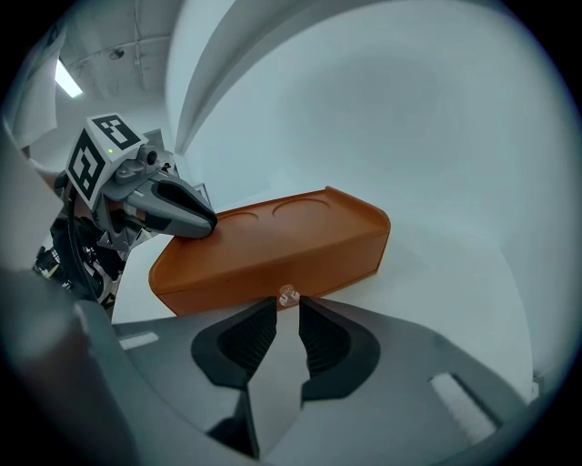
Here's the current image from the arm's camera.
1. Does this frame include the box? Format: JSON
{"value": true}
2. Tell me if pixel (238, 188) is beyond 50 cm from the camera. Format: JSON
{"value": true}
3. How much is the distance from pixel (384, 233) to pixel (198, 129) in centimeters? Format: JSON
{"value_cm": 168.2}
